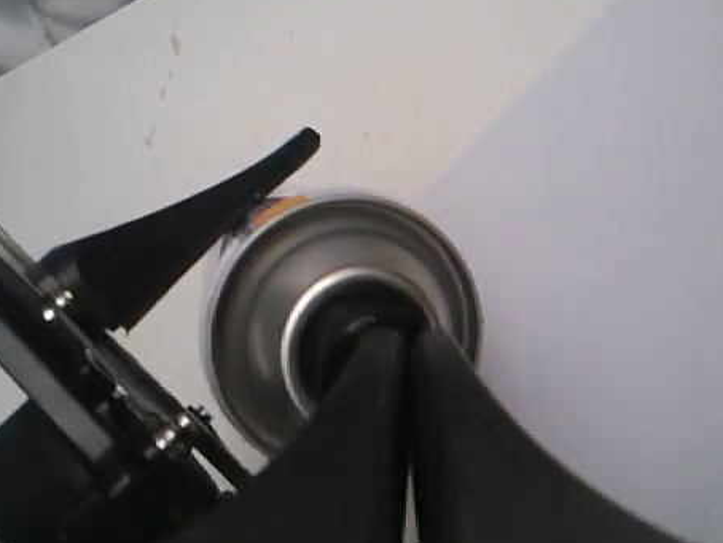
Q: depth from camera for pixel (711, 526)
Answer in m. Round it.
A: About 0.21 metres.
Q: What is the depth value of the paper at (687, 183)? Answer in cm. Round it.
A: About 23 centimetres.
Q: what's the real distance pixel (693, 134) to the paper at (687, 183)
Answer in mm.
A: About 16 millimetres.
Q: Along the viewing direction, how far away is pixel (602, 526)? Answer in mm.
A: About 66 millimetres.
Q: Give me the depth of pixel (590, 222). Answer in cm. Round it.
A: About 25 centimetres.
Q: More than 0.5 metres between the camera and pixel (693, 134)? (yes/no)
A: No.
